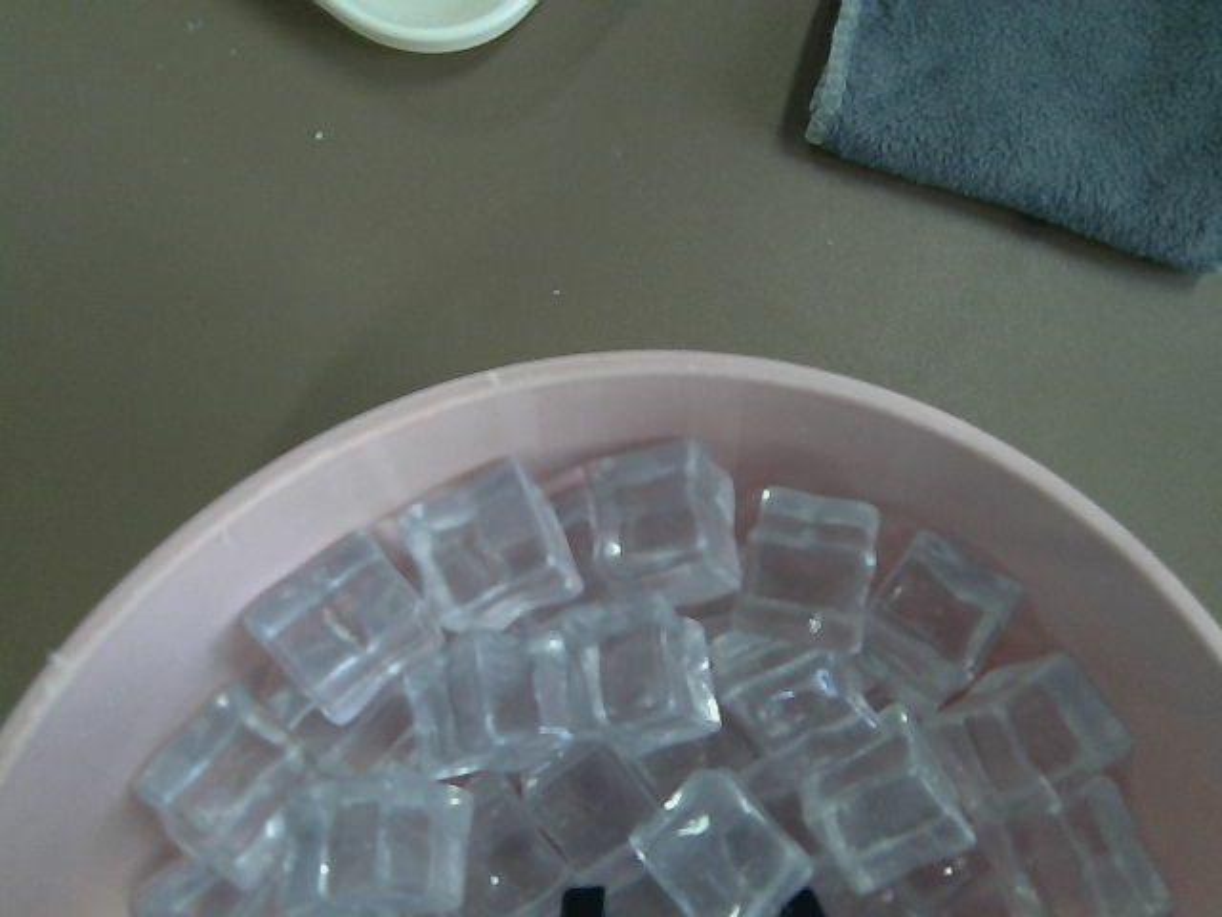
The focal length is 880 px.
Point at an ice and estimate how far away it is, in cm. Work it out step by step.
Location: (661, 520)
Endpoints: (656, 445), (670, 599)
Size in pixels = sqrt((670 - 656)^2 + (599 - 445)^2) = 155 px
Actual size ≈ 2.8 cm
Depth = focal length * actual size / size in pixels = 880 * 2.8 / 155 = 15.9 cm
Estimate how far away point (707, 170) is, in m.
0.241
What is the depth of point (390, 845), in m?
0.152
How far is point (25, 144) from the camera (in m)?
0.227
